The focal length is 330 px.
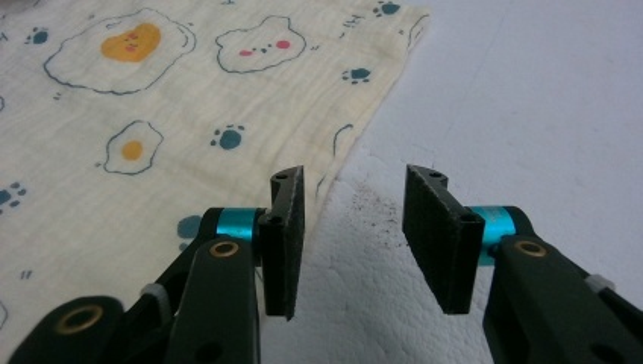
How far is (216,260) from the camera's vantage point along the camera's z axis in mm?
65

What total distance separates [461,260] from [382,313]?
0.168 feet

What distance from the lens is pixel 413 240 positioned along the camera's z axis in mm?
99

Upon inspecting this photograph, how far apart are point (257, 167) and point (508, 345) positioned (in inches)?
4.45

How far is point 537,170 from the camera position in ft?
0.469

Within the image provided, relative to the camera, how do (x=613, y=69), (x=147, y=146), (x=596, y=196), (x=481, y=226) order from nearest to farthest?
(x=481, y=226)
(x=596, y=196)
(x=147, y=146)
(x=613, y=69)

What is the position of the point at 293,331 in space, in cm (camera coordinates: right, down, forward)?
(-0.9, 5.0, 11.0)

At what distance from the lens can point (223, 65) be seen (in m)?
0.188

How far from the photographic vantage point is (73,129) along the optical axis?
0.537 feet

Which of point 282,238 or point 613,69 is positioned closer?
point 282,238

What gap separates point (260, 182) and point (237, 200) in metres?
0.013

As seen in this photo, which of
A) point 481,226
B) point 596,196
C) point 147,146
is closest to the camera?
point 481,226

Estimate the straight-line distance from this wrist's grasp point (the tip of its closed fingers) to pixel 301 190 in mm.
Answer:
21

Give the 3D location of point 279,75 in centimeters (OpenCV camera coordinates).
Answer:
(-2.3, -5.9, 18.2)

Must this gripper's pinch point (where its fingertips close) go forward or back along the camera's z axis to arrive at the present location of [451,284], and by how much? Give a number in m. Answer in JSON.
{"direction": "back", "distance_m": 0.039}

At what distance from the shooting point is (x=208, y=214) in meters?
0.084

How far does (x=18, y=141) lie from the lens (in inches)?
6.30

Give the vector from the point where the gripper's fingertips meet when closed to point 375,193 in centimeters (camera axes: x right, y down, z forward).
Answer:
(1.4, -0.2, 2.6)

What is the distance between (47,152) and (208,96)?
0.079 metres

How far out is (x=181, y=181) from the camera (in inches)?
5.70

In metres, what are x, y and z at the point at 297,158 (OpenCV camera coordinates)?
(-0.010, -0.010, 0.150)

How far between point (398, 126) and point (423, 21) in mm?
91

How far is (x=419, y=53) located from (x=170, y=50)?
0.147 metres

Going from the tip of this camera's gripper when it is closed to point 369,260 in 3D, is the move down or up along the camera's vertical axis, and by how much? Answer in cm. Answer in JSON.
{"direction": "down", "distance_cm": 2.3}

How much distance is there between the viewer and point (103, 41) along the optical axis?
20.4 centimetres

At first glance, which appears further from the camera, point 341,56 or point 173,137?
point 341,56

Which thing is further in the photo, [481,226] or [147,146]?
[147,146]
